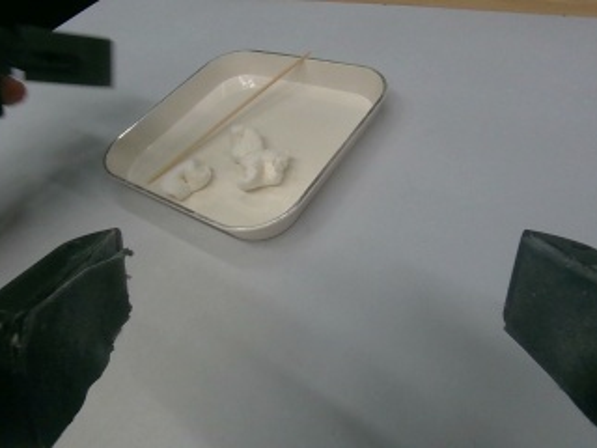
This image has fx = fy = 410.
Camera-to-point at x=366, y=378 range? 0.161 m
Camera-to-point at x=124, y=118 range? 0.323 m
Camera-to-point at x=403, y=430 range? 0.148 m
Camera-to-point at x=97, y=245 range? 0.077 m
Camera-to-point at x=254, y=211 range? 0.227 m
